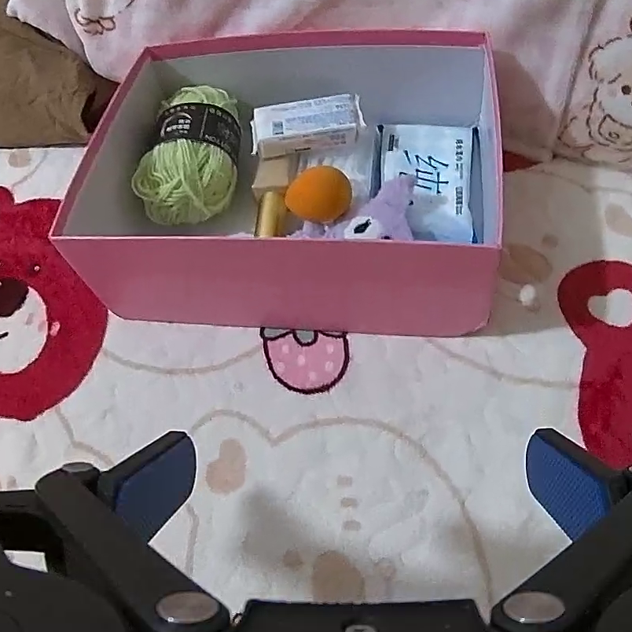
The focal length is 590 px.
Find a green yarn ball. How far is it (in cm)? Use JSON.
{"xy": [190, 159], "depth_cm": 41.8}
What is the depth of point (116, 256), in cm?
34.8
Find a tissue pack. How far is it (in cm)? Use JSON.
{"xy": [428, 177], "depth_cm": 45.2}
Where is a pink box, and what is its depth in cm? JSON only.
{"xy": [289, 286], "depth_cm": 36.3}
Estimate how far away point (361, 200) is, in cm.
42.5
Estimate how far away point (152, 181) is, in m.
0.421
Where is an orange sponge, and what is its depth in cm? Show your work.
Pixel: (320, 192)
Opposite edges: (284, 194), (351, 194)
Apparent size = 351 - 284 = 67 px
Actual size ≈ 4.9 cm
Distance = focal length · actual size / apparent size = 590 · 4.9 / 67 = 43.1 cm
